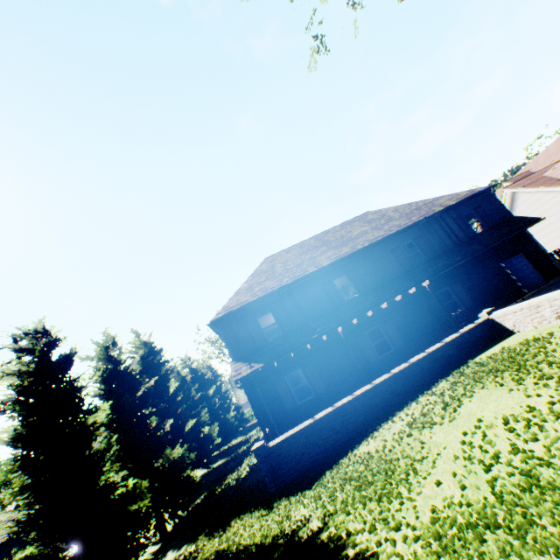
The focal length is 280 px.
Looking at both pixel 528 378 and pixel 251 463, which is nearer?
pixel 528 378

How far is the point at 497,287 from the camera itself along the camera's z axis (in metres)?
16.8

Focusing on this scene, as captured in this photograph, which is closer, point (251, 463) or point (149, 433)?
point (251, 463)

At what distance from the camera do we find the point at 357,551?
4578mm

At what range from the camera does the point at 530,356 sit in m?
7.10

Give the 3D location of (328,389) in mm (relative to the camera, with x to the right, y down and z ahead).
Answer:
(2526, 5711, 14562)

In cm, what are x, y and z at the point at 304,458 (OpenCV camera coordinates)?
(81, 581, 909)

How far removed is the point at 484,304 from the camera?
16359 millimetres

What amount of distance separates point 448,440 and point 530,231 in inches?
1122

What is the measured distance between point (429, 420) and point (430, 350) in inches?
151

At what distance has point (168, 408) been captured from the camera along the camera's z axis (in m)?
20.5

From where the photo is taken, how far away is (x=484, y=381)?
7391 mm

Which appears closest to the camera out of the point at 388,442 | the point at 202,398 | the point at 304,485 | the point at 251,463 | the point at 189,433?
the point at 388,442

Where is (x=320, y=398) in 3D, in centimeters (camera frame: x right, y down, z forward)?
(209, 610, 1441)

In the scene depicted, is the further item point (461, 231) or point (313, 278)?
point (461, 231)

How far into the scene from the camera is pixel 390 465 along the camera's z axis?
6.41 metres

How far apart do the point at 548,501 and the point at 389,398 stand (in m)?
6.63

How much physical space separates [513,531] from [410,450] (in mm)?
3393

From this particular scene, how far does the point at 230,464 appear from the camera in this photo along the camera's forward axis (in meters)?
18.1

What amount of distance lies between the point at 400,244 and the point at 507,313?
836 centimetres

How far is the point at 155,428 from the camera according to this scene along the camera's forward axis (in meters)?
15.1

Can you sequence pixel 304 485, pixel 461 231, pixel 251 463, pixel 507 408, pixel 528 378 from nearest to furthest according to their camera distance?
1. pixel 507 408
2. pixel 528 378
3. pixel 304 485
4. pixel 251 463
5. pixel 461 231

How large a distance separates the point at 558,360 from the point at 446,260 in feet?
37.5
